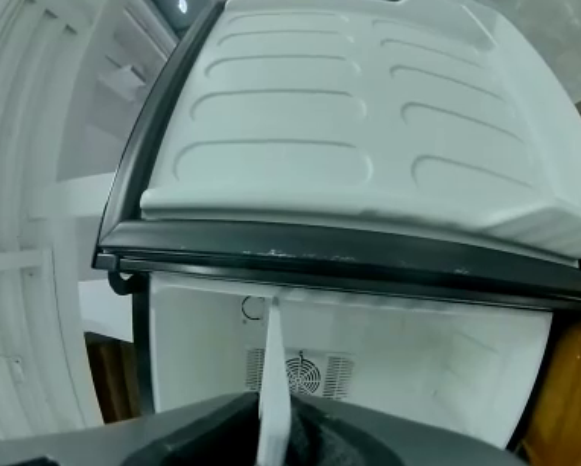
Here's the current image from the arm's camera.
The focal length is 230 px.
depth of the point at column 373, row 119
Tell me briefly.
Around 18.3 centimetres.
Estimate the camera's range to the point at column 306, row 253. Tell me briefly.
About 13.5 centimetres from the camera.
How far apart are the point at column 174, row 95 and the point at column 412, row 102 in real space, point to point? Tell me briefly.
~21.6 centimetres
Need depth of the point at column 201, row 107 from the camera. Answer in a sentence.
I'd estimate 19.6 centimetres.
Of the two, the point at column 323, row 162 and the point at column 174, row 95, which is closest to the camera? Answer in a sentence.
I'd say the point at column 323, row 162.
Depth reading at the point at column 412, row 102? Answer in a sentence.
That's 19.0 centimetres.
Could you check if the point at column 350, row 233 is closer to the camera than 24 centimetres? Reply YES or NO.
YES.
